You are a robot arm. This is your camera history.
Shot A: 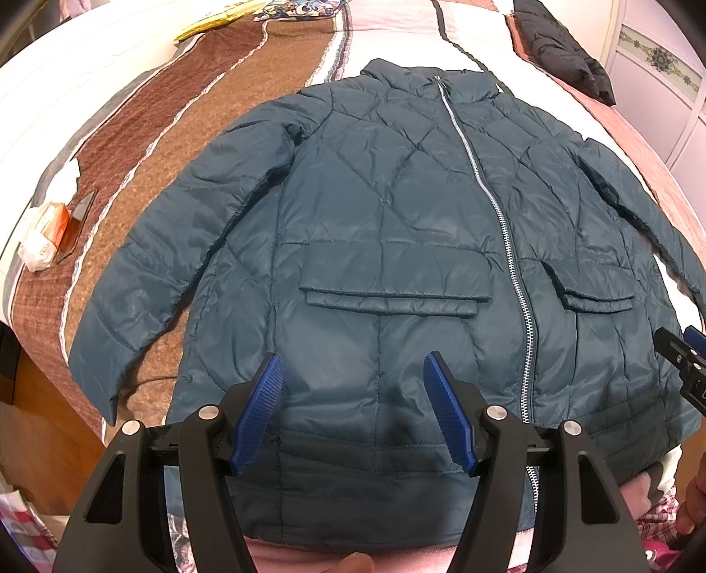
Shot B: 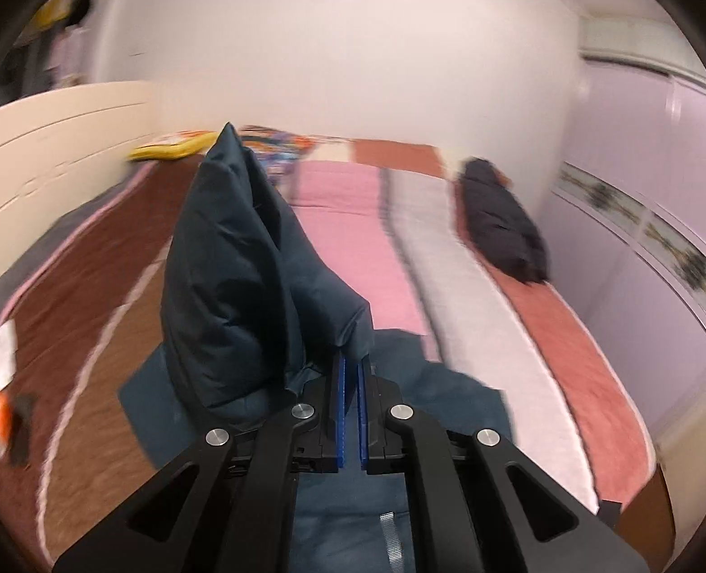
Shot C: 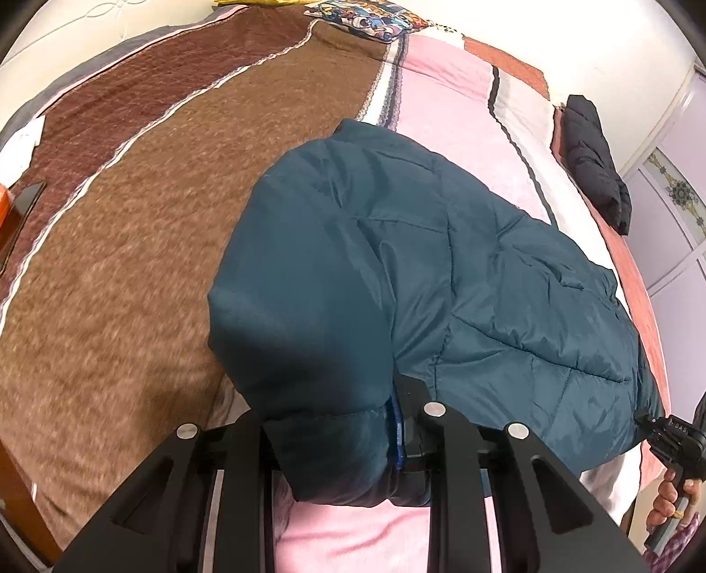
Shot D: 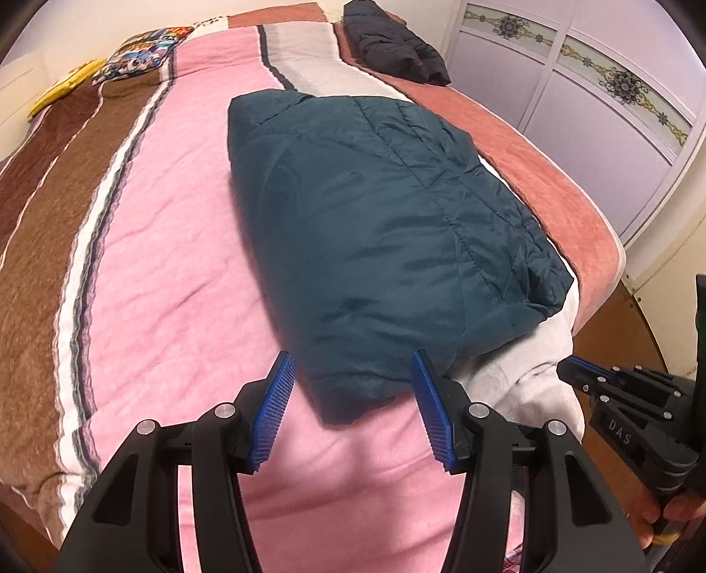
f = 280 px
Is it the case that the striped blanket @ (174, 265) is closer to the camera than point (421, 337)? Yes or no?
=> no
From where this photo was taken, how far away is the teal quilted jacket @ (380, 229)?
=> around 0.175 m
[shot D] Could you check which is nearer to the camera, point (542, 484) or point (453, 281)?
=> point (542, 484)
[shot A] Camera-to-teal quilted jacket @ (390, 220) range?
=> around 0.215 m
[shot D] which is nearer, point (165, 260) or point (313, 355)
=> point (313, 355)
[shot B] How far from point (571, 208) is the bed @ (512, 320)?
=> around 1.191 m
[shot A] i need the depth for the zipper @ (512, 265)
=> around 0.194 m
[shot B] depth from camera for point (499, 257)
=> around 0.897 m
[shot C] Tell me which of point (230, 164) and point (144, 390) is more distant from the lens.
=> point (230, 164)
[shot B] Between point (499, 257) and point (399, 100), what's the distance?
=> around 0.899 m
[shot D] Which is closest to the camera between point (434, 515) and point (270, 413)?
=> point (270, 413)
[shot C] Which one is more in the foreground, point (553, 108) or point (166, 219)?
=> point (166, 219)
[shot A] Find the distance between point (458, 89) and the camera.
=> around 0.336 m
